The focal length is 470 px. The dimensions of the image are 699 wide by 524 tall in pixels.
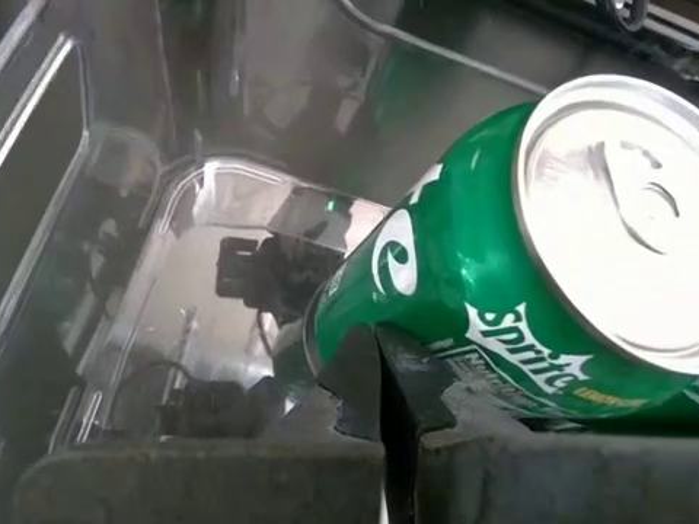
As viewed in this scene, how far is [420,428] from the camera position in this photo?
0.210 ft

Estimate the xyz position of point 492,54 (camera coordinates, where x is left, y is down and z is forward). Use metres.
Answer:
(-0.080, -0.116, 0.267)

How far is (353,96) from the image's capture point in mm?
232

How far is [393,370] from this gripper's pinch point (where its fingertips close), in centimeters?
3.1

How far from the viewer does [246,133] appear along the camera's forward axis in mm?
209

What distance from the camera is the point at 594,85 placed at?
0.093 metres

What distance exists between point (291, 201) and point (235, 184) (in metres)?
0.025

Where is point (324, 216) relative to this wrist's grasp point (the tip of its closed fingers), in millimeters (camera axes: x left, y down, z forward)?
(15, -39, 96)

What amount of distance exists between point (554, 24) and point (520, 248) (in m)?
0.262

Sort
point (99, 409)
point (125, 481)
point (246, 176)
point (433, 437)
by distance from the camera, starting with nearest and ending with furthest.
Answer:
point (125, 481) → point (433, 437) → point (99, 409) → point (246, 176)

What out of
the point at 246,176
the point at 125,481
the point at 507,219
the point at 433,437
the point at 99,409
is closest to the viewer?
the point at 125,481

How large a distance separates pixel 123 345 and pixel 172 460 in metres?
0.153

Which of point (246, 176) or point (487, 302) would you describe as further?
point (246, 176)

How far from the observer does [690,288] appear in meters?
0.088

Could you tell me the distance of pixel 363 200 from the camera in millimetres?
213

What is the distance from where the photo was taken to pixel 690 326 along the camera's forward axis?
86mm

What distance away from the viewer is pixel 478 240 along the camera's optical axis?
8.7cm

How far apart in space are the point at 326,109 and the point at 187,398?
144mm

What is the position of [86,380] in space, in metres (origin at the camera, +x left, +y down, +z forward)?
(0.094, 0.042, 0.162)

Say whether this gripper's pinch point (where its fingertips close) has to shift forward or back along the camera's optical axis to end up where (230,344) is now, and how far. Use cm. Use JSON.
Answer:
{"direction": "forward", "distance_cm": 6.7}

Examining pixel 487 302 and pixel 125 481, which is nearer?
pixel 125 481

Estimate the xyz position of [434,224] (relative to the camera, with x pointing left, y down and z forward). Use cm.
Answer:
(-1.7, -0.7, 9.6)

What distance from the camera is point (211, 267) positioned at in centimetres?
18.5

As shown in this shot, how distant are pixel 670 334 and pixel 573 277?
0.82 inches

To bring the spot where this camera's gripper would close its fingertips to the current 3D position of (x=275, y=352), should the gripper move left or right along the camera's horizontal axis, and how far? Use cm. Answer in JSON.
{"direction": "left", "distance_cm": 3.2}

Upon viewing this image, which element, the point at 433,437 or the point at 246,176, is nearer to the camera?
the point at 433,437
